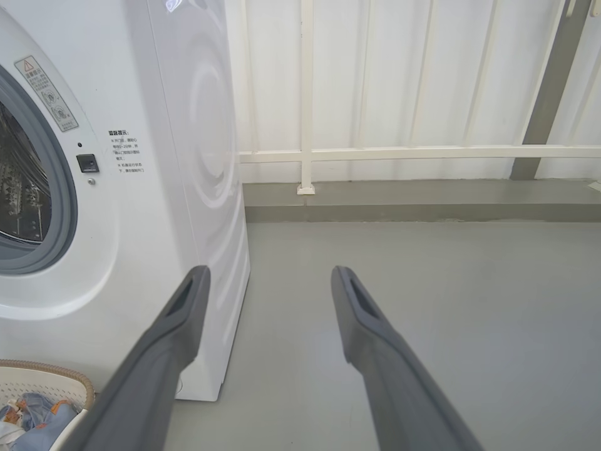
Depth of point (51, 17) from the viewer? About 0.244 m.
What depth would a depth sensor at the camera report for point (543, 327)? Point (543, 327) sits about 0.729 m away.
Estimate how far from the lens point (134, 359) is. Roughly 0.064 m.
For this image, determine the depth of point (577, 84). Maybe 1.097 m.
In this picture, how far from the camera is point (361, 27)? It's roughly 1.020 m from the lens.
Compute the depth of point (277, 151) in camera coordinates. The depth is 1.132 m.
